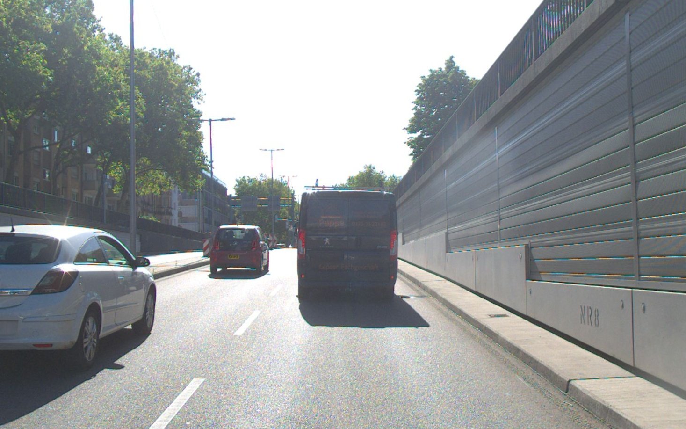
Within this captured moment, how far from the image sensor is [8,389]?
6.70 m

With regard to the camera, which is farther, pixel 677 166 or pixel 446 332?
pixel 446 332

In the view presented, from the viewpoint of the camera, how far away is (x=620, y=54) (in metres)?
7.55

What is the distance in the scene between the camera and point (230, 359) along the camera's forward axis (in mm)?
8716

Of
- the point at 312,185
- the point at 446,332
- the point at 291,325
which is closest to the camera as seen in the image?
the point at 446,332

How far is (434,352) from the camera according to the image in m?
9.26

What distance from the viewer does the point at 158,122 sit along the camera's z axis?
6602 centimetres

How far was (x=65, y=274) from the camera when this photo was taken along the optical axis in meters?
7.13

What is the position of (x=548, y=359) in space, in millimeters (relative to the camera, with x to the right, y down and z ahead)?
(2181, 1469, 7958)

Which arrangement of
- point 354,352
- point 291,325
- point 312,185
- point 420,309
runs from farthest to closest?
1. point 312,185
2. point 420,309
3. point 291,325
4. point 354,352

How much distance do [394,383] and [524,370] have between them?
1.62 metres

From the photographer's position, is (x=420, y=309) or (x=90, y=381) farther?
(x=420, y=309)

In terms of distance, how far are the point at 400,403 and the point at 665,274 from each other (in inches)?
101

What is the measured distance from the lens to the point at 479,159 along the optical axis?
49.3 ft

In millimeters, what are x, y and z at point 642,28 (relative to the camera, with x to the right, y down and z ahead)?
(2782, -1645, 6998)

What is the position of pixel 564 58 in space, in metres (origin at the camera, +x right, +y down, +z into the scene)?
(2.67, -1.79, 9.10)

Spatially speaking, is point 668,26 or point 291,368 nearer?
point 668,26

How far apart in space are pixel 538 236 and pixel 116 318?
5.85 meters

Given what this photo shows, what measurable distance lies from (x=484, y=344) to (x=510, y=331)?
0.42 metres

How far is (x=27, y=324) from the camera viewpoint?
6.60 m

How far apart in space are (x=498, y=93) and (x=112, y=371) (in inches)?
357

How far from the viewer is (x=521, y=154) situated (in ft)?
38.1

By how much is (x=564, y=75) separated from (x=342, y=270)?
21.3 ft
